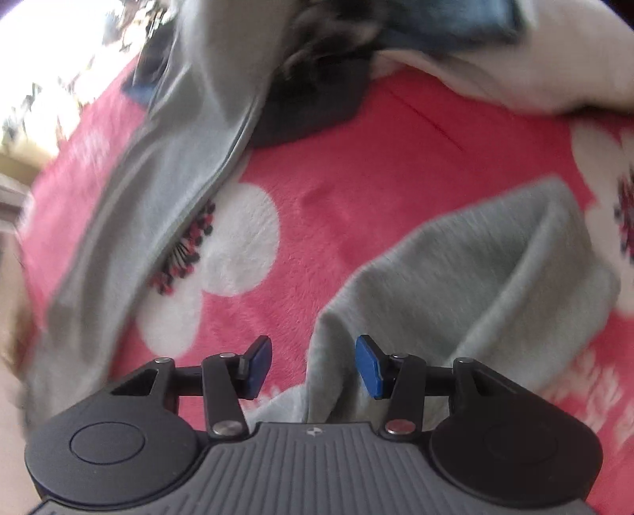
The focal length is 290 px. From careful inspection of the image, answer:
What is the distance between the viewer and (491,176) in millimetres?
207

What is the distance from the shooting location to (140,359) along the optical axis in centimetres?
27.4

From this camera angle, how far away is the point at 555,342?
0.485 feet

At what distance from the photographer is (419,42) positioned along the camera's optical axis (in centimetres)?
18.9

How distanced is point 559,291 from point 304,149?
0.239 meters

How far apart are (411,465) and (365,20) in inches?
11.76

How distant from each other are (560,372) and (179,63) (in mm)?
524

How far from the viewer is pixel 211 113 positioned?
0.909 feet

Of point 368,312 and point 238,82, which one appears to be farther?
point 238,82

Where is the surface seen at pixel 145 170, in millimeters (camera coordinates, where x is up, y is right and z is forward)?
(127, -211, 312)

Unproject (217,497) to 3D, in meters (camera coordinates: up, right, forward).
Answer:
(-0.040, -0.017, 0.039)

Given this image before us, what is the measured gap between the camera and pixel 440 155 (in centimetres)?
22.1

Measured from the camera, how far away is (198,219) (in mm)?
277

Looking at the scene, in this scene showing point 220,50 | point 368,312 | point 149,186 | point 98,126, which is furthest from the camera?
point 98,126

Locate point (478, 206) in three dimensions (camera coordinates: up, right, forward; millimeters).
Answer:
(49, 123, 196)

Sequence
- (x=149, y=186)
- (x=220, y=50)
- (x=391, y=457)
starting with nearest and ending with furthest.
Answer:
1. (x=391, y=457)
2. (x=220, y=50)
3. (x=149, y=186)

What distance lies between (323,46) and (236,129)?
0.386 feet

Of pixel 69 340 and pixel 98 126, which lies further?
pixel 98 126

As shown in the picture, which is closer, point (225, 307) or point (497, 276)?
point (497, 276)

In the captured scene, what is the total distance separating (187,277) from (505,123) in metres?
0.339

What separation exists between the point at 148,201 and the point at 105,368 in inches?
8.10

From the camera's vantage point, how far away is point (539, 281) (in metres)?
0.147

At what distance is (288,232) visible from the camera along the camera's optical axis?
24.7 centimetres
